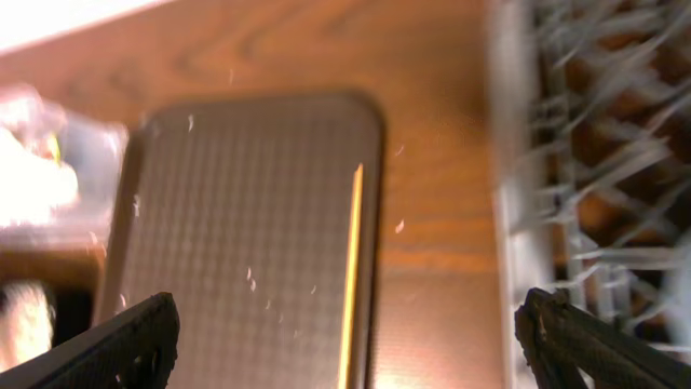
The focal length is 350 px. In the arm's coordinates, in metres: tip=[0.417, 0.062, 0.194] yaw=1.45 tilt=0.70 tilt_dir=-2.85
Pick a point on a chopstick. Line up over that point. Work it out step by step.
Chopstick: pixel (352, 254)
Where the gripper would land: (424, 285)
Error right in the image ≈ -0.061 m
Error up in the image ≈ 0.025 m
Image right, in the arm's axes = (cos(yaw), sin(yaw)) = (cos(1.45), sin(1.45)) = (0.121, 0.993)
Image up, in the arm's axes = (-sin(yaw), cos(yaw)) = (-0.993, 0.121)
Move = error right · image right + error up · image up = -0.061 · (0.121, 0.993) + 0.025 · (-0.993, 0.121) = (-0.032, -0.058) m
New position = tip + move = (0.417, 0.062) + (-0.032, -0.058) = (0.385, 0.004) m
Length of the move = √((-0.032)² + (-0.058)²) = 0.066 m
Lined up to begin with (within 0.02 m)? 0.066 ≥ 0.02, so no
